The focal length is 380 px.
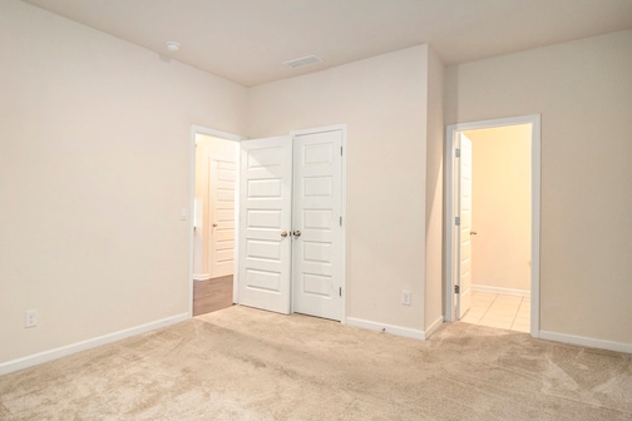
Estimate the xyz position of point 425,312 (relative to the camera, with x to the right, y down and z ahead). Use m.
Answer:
(1.04, 0.98, 3.71)

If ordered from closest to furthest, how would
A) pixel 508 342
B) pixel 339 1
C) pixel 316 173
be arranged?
pixel 339 1 < pixel 508 342 < pixel 316 173

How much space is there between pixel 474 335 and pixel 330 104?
283 centimetres

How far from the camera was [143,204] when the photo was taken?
11.9 ft

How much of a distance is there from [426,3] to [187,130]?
2.60 m

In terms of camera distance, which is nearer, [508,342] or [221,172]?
[508,342]

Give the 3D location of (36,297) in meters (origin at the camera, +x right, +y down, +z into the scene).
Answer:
(-2.22, 0.69, 2.81)

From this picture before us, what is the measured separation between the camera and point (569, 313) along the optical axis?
3736mm

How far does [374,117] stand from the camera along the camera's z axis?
13.2 ft

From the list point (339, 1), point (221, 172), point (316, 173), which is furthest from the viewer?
point (221, 172)

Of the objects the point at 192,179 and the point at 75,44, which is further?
the point at 192,179

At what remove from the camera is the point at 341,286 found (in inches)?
164

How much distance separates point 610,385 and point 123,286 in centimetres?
398

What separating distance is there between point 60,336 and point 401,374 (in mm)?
2767

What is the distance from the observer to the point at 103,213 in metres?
3.29

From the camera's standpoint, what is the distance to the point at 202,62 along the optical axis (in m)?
4.03

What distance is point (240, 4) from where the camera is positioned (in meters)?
2.92

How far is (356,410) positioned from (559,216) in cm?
276

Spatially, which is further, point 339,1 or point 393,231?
point 393,231

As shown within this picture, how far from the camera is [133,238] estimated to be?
355 cm

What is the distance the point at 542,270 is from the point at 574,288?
294 millimetres

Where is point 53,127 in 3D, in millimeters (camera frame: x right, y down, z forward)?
(-2146, -681, 2920)

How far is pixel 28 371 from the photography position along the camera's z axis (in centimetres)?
264
